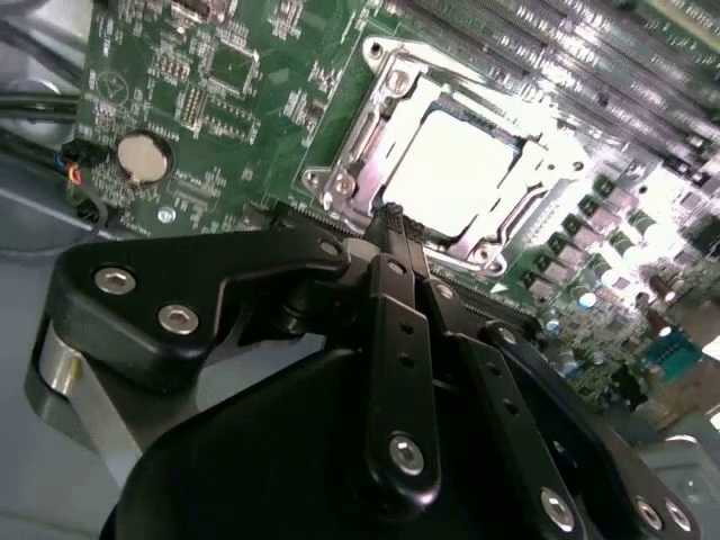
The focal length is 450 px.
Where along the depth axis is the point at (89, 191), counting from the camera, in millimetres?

177 millimetres

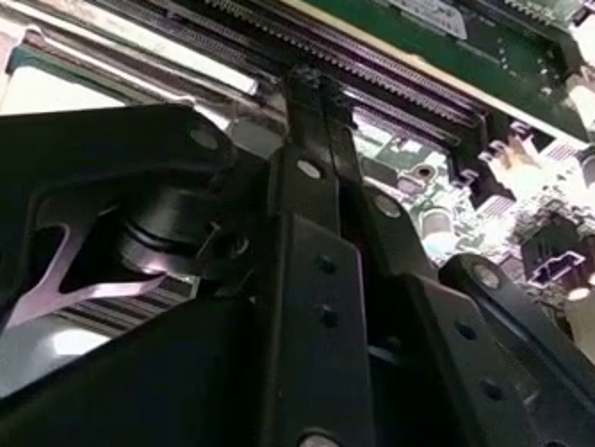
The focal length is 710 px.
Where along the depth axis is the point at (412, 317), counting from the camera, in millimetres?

95 millimetres

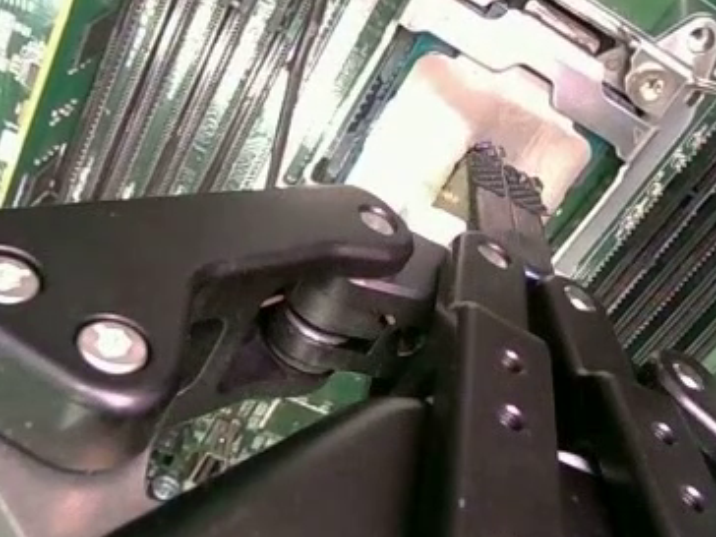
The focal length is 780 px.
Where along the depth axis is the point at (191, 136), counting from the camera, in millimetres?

173 millimetres

